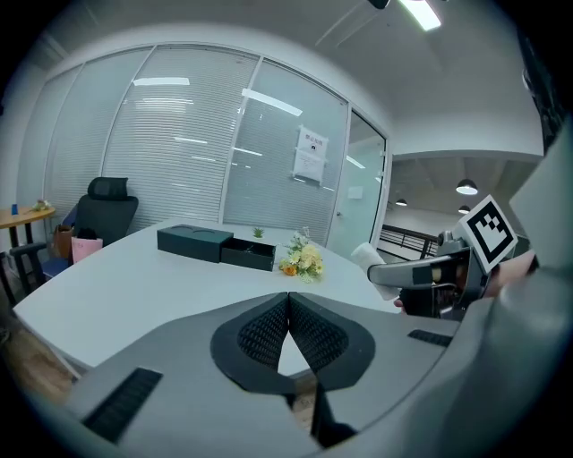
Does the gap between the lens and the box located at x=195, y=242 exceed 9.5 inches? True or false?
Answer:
true
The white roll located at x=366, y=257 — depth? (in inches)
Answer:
6.6 inches
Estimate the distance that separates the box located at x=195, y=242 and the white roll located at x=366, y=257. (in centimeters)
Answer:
45.0 centimeters
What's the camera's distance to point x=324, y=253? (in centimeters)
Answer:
70.3 centimeters
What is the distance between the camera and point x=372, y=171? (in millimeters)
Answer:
1790 millimeters
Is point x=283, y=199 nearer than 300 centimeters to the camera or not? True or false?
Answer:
true
